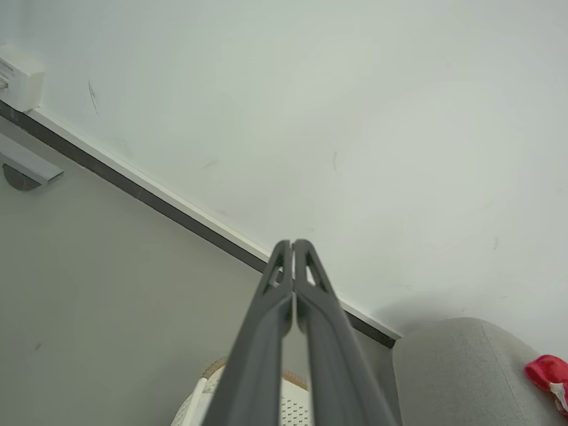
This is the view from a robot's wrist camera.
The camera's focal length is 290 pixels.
Pixel column 142, row 196 is at a depth of 69.3 cm.
From where the picture was taken, pixel column 460, row 389 is about 51.0 cm away.
As the crow flies, pixel column 460, row 389 to pixel column 142, row 196 is 78.8 cm.
Of pixel column 396, row 276 and pixel column 153, row 32, the one with the larger depth is pixel column 396, row 276.
The camera is separated from pixel column 516, row 348 by 55.3 cm.
The 3D distance between pixel column 516, row 348 and pixel column 475, row 76 comes to 53.3 cm.
